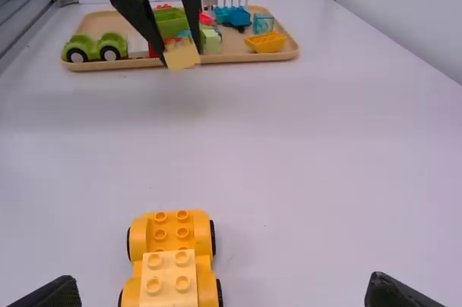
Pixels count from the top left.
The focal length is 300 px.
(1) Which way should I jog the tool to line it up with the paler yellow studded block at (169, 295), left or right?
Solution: left
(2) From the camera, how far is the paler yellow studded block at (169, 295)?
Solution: 16.5 centimetres
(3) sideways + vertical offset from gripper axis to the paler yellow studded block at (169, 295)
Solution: 2.9 centimetres to the left; 5.6 centimetres down
